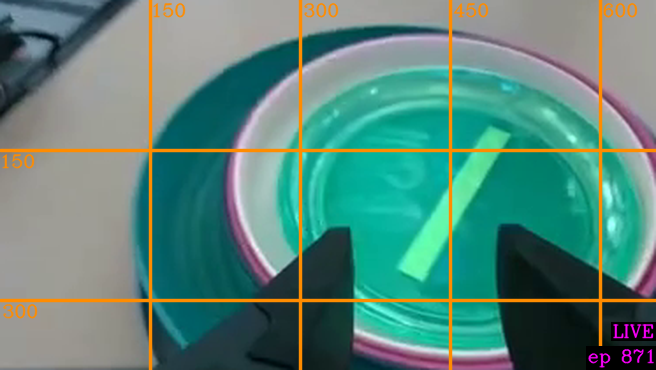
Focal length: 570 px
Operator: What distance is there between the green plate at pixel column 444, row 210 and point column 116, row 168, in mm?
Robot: 176 mm
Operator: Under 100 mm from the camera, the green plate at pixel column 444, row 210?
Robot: no
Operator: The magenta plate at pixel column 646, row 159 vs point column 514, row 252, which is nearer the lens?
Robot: point column 514, row 252
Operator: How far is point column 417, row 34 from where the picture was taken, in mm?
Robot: 329 mm
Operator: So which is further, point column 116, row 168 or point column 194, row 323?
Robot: point column 116, row 168
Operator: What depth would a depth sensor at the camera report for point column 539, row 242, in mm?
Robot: 95 mm
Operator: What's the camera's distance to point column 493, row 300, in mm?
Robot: 218 mm
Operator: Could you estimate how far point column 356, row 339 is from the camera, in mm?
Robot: 192 mm
